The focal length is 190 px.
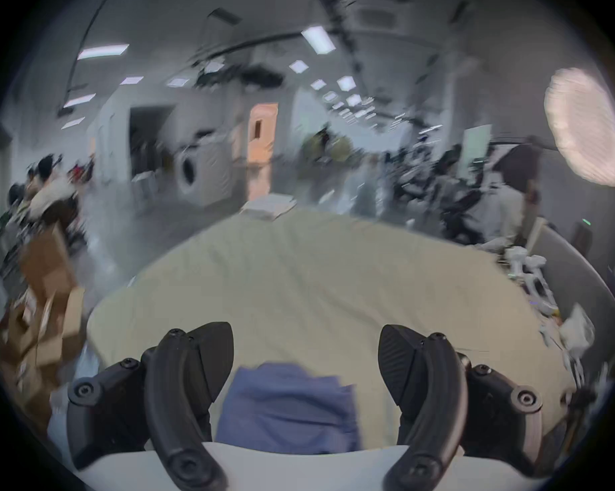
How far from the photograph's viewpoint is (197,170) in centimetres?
186.5

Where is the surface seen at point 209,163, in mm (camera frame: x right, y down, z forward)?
(-1194, -990, 1962)

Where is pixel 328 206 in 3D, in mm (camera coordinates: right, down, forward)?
(347, -661, 3143)

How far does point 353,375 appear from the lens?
32.6 centimetres

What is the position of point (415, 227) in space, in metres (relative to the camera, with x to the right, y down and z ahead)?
(1.702, -0.281, 2.659)

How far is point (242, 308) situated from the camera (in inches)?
18.32

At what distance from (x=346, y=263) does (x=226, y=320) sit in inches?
18.22

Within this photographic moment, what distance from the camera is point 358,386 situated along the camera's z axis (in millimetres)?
304

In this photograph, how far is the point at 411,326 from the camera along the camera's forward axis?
442 millimetres

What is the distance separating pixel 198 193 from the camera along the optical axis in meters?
2.011

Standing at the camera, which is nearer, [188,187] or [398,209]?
[188,187]

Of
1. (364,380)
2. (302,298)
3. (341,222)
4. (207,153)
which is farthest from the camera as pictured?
(207,153)

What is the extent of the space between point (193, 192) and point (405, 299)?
96.58 inches

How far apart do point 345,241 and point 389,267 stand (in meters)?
0.247

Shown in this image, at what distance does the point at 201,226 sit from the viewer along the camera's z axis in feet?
6.558

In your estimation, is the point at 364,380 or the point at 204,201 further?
the point at 204,201

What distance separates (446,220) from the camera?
2.230m

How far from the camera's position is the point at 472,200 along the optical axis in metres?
1.973

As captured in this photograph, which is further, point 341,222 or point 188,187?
point 188,187

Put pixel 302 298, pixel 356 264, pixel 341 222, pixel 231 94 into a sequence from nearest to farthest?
1. pixel 302 298
2. pixel 356 264
3. pixel 341 222
4. pixel 231 94

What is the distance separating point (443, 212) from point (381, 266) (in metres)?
2.525

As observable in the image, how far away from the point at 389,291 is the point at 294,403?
1.457 ft

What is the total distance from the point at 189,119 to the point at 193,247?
23.294 feet
